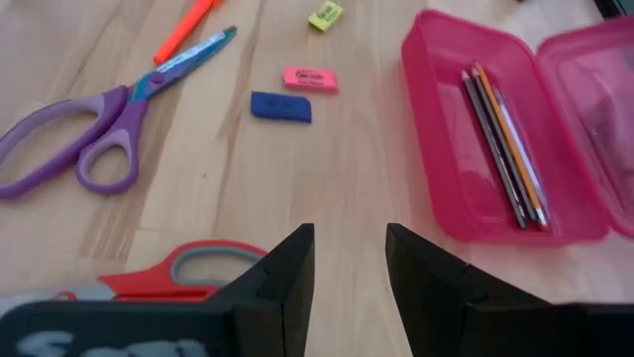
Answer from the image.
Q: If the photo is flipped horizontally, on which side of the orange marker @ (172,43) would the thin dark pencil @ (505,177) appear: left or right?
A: left
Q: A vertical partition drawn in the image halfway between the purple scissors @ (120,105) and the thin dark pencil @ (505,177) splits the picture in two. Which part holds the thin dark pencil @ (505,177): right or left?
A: right
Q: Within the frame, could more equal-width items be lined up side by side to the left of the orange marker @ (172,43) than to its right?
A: no
